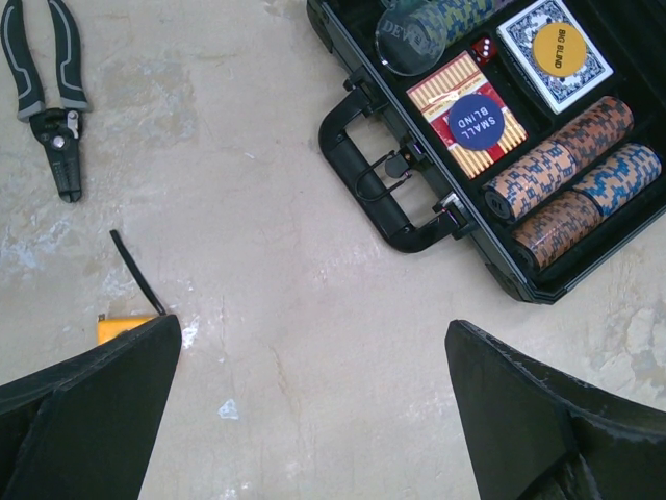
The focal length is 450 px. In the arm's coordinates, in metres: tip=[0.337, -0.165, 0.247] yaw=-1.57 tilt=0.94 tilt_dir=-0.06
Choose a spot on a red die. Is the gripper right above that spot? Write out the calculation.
Red die: at (483, 47)
Where the gripper would land: (301, 307)
Offset right in the image ≈ 0.153 m
Offset up in the image ≈ 0.222 m
Image right, in the arm's axes = (cos(yaw), sin(yaw)) = (cos(-1.57), sin(-1.57)) = (0.001, -1.000)
Image up, in the arm's axes = (-sin(yaw), cos(yaw)) = (1.000, 0.001)
Move = offset right · image right + offset up · image up = 0.153 · (0.001, -1.000) + 0.222 · (1.000, 0.001) = (0.222, -0.153) m
Target = tip + move = (0.337, -0.165) + (0.222, -0.153) = (0.559, -0.318) m
Distance to move = √(0.222² + (-0.153)²) = 0.270 m
Lined up (within 0.02 m)? 0.270 ≥ 0.02, so no
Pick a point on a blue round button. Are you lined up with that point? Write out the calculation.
Blue round button: at (477, 122)
Where the gripper would land: (301, 307)
Offset right in the image ≈ 0.144 m
Offset up in the image ≈ 0.154 m
Image right, in the arm's axes = (cos(yaw), sin(yaw)) = (cos(-1.57), sin(-1.57)) = (0.001, -1.000)
Image up, in the arm's axes = (-sin(yaw), cos(yaw)) = (1.000, 0.001)
Move = offset right · image right + offset up · image up = 0.144 · (0.001, -1.000) + 0.154 · (1.000, 0.001) = (0.154, -0.144) m
Target = tip + move = (0.337, -0.165) + (0.154, -0.144) = (0.491, -0.309) m
Distance to move = √(0.154² + (-0.144)²) = 0.211 m
Lined up (within 0.02 m)? 0.211 ≥ 0.02, so no
